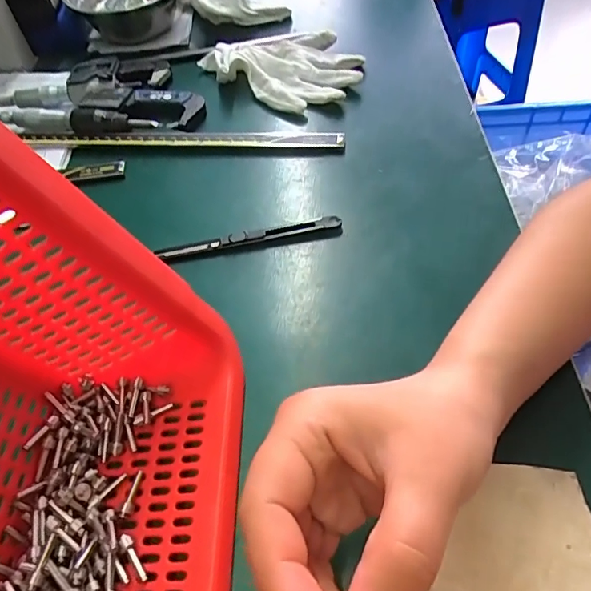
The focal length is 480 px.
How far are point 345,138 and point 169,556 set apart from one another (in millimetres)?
322

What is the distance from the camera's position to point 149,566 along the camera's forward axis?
22.2 centimetres

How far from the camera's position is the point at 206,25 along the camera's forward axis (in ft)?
1.65

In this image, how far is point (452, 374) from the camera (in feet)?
0.61

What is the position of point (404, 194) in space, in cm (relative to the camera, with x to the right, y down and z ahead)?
(8.1, -7.6, 35.5)

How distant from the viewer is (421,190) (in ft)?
1.15

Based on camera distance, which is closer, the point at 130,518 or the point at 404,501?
the point at 404,501

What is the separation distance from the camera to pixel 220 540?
0.22 m

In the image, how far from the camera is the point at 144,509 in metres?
0.24

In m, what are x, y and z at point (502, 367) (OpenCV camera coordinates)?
(0.085, 0.030, 0.196)

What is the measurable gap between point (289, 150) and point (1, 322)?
9.87 inches

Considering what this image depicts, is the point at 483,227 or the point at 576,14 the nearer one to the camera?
the point at 483,227

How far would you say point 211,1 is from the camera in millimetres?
474

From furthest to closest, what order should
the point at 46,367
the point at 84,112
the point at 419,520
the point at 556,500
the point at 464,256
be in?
1. the point at 84,112
2. the point at 464,256
3. the point at 46,367
4. the point at 556,500
5. the point at 419,520

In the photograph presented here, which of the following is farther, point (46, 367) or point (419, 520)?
point (46, 367)

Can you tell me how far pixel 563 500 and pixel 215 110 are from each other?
409 mm

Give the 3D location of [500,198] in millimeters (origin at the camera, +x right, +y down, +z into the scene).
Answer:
(148, -70, 342)

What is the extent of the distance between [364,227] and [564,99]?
2013 mm

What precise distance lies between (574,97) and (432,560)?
228.6cm

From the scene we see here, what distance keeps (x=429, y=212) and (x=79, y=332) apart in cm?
23.8

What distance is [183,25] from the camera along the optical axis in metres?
0.51

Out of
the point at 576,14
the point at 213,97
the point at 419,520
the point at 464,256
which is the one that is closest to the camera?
the point at 419,520

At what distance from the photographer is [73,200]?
0.639 ft
